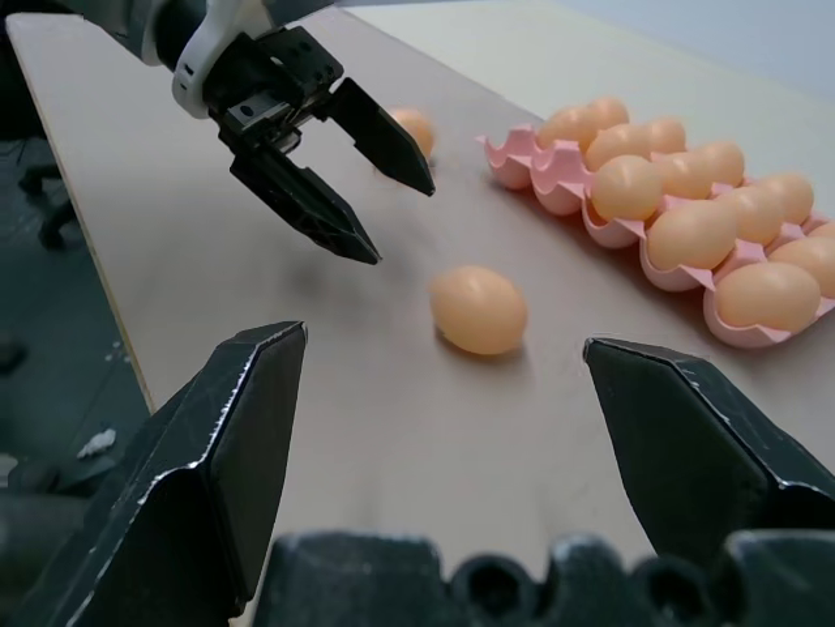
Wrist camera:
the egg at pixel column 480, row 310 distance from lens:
23.9 centimetres.
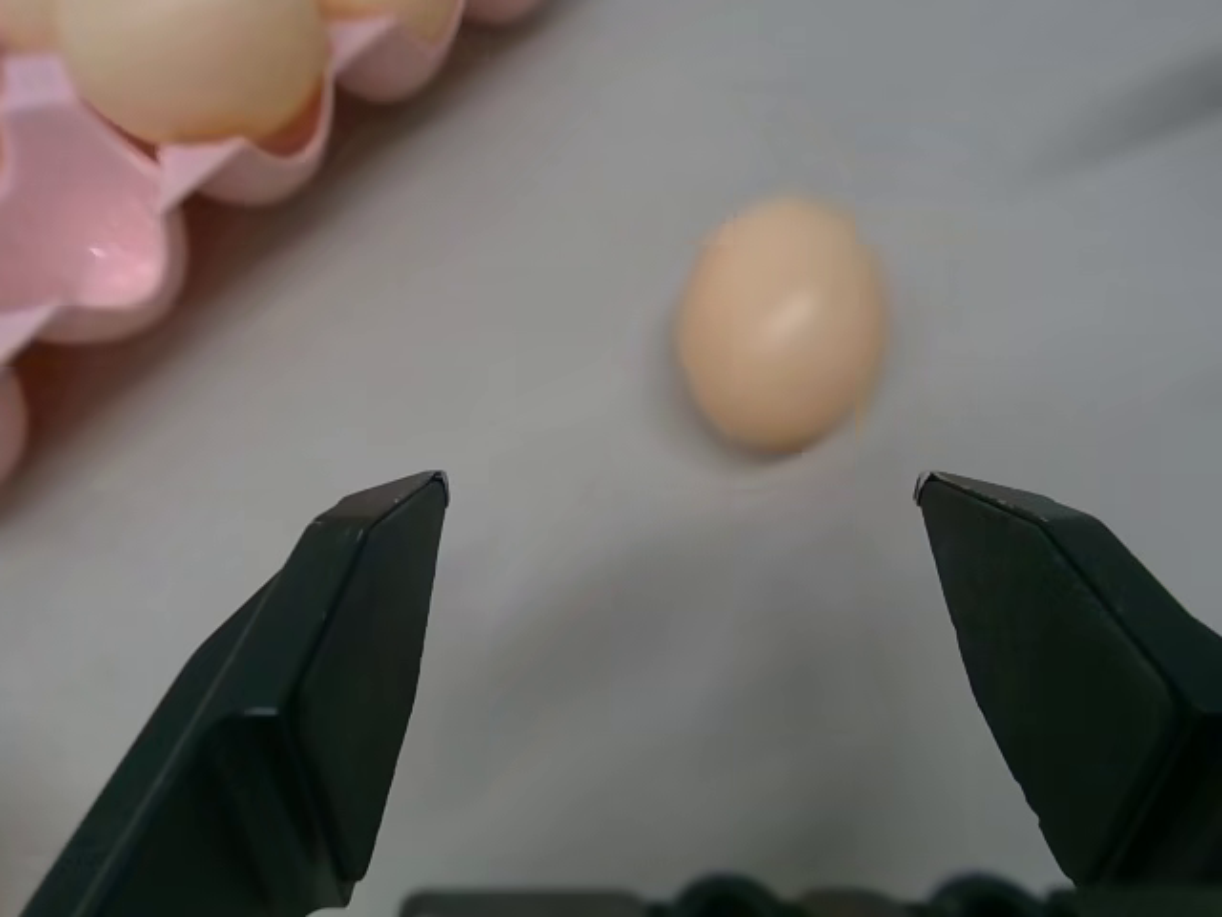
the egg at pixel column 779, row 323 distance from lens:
13.5 centimetres.
